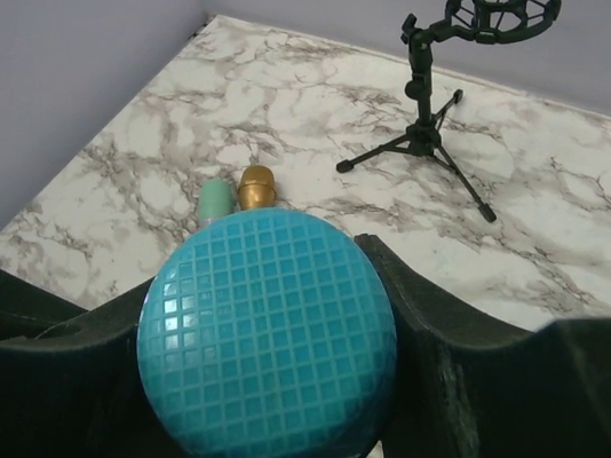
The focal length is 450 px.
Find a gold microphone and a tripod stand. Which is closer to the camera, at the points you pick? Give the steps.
Gold microphone: pixel (256, 189), depth ~ 55.2 cm
Tripod stand: pixel (470, 0), depth ~ 44.4 cm
Compare the depths: 44.4 < 55.2
Closer: tripod stand
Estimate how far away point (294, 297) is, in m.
0.083
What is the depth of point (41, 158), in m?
0.734
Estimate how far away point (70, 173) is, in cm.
71.7
